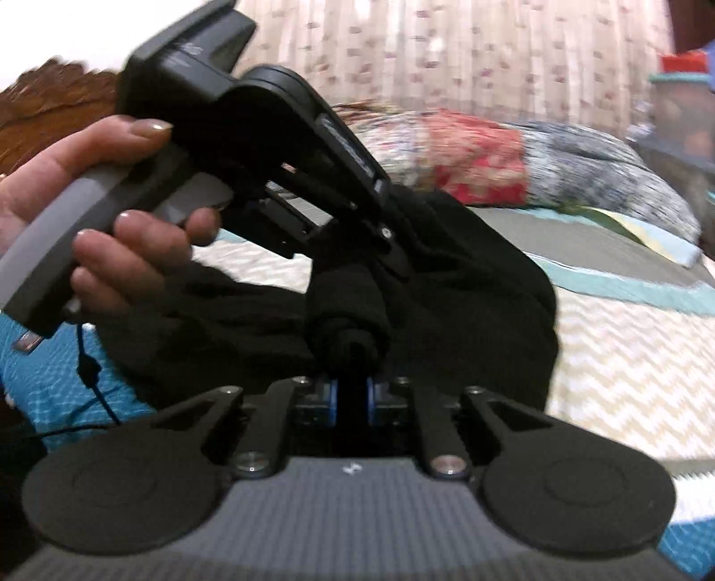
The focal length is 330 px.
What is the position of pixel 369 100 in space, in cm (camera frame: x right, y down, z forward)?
(5.1, -55.0, 86.3)

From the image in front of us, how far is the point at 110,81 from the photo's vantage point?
2.517 feet

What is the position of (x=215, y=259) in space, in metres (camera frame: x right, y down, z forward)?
(-0.201, -0.043, 0.461)

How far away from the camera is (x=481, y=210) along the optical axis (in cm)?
58.7

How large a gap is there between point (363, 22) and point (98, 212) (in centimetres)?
129.8

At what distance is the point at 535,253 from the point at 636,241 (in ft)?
0.916

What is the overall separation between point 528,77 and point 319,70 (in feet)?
2.620

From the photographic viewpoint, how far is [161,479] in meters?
0.047

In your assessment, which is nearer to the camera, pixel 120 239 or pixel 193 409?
pixel 193 409

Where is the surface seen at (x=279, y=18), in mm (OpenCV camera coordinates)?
(-300, -1110, 1011)

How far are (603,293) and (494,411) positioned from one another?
38.2 cm

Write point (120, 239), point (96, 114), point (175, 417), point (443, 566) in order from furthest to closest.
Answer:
point (96, 114), point (120, 239), point (175, 417), point (443, 566)

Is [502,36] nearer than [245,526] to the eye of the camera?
No

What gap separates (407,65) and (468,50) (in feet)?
0.785

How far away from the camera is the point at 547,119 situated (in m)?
0.964

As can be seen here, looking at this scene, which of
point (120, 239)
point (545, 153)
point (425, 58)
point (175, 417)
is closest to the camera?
point (175, 417)

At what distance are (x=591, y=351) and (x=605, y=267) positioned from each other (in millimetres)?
225

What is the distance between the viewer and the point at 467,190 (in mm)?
571

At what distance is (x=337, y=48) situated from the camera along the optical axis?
1.039 meters

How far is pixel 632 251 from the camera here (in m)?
0.435

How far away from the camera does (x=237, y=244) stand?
1.672 feet

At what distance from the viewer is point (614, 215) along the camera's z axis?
0.507 m
